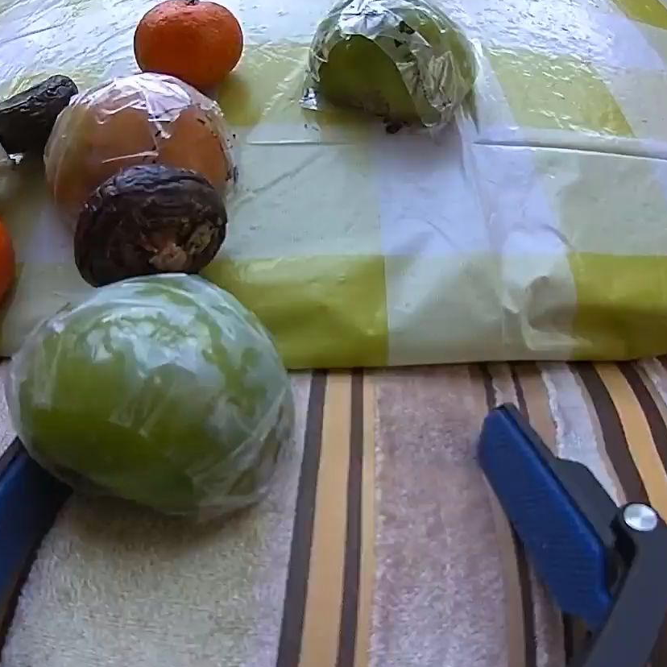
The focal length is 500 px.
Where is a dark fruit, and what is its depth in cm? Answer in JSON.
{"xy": [150, 223], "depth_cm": 11.2}
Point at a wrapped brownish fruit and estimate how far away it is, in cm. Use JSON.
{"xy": [138, 138], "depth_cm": 13.2}
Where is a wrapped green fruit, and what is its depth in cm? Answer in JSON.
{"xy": [154, 392], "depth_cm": 7.9}
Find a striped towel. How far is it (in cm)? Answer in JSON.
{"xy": [399, 553], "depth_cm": 8.2}
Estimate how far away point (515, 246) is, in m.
0.134
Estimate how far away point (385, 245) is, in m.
0.138
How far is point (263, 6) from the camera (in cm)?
21.8
